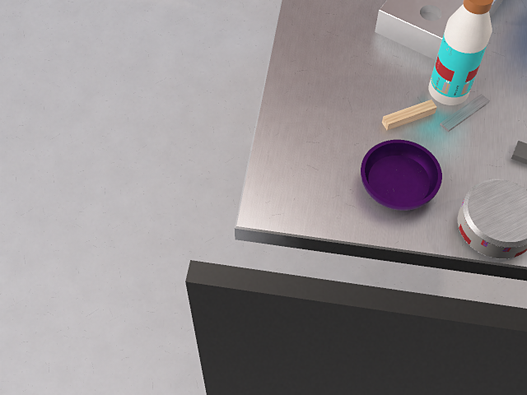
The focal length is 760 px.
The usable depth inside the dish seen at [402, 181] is 1.7 cm.
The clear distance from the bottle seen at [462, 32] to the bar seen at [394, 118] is 1.2 cm.
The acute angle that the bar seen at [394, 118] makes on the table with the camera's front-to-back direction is 66°.
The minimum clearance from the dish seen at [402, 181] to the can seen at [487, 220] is 2.9 cm.
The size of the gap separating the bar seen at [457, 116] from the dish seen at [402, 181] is 5.5 cm.
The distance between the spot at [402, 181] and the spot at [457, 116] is 12.1 cm.
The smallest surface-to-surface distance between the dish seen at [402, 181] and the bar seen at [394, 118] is 3.1 cm.
